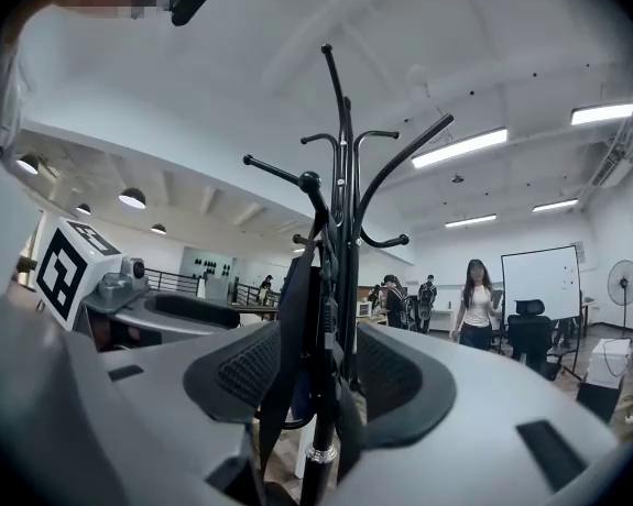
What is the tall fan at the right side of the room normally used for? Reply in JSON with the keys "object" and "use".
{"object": "fan", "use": "moving air to cool people or a room"}
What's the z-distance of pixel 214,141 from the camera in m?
1.38 m
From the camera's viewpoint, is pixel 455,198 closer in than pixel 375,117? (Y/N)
N
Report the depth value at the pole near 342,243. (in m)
0.23 m
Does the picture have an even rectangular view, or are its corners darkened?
The corners are darkened.
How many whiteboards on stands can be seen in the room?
There is one whiteboard on a stand.
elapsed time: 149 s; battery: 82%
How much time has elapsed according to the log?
The elapsed time is 149 s.
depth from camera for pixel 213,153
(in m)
1.37 m
